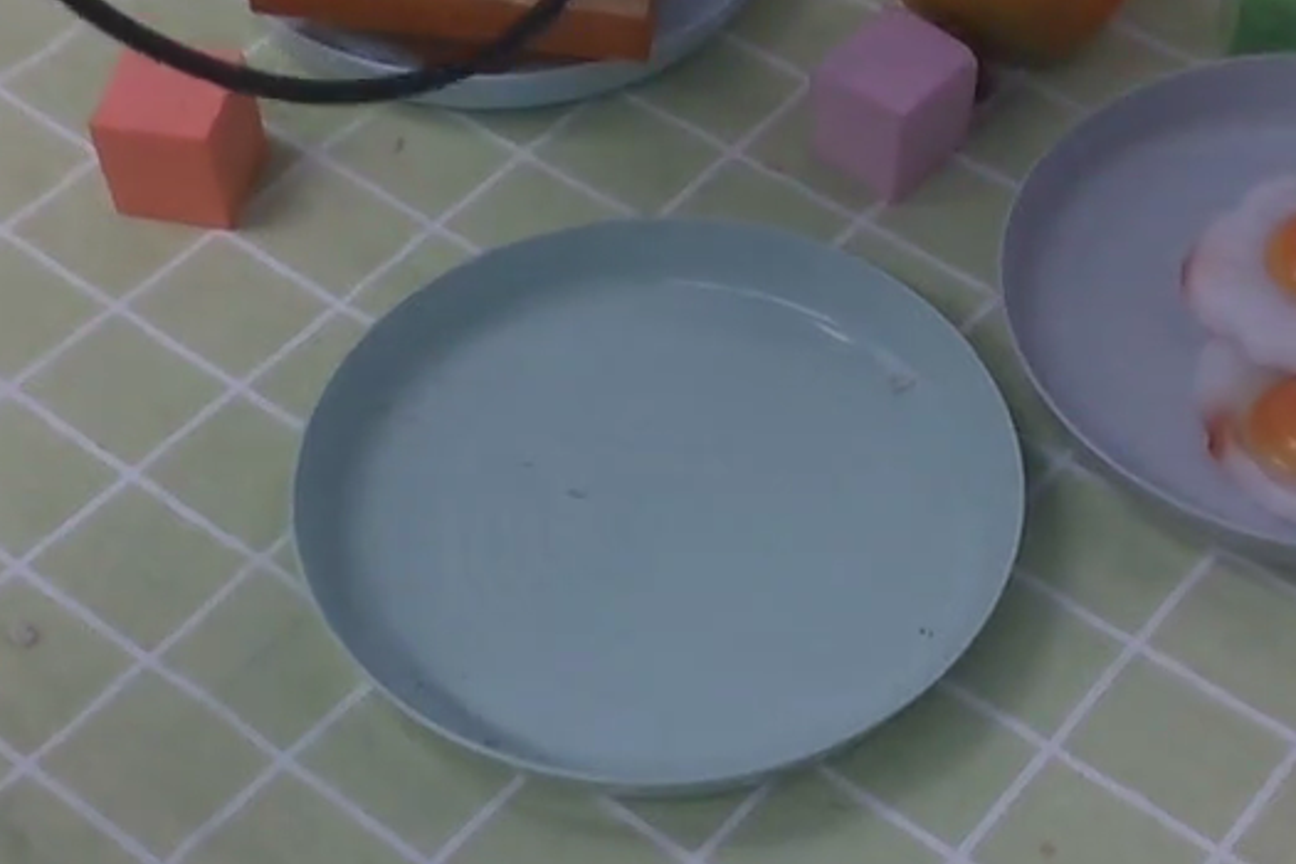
<question>Ignore everything else; how wide is the plate at (657, 485)?</question>
<answer>approx. 186 mm</answer>
